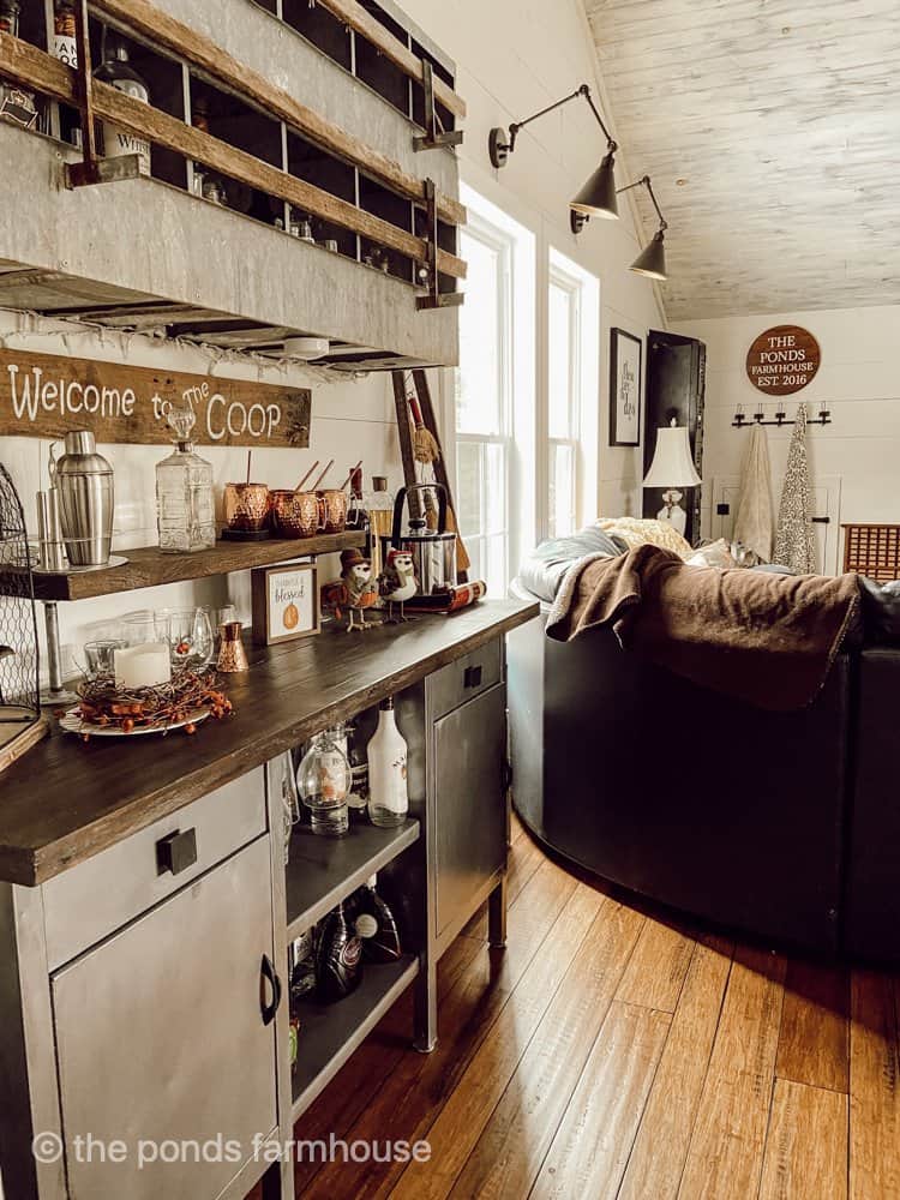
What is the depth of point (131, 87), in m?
1.41
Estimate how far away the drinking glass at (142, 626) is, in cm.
168.9
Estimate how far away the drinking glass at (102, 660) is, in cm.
156.7
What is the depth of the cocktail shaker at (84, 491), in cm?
143.8
